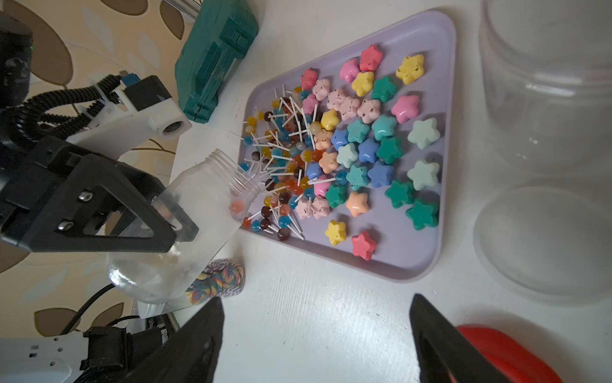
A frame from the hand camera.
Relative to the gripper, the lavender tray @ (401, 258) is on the right.
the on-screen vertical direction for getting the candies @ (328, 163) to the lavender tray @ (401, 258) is down
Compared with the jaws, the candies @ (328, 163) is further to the right in the image.
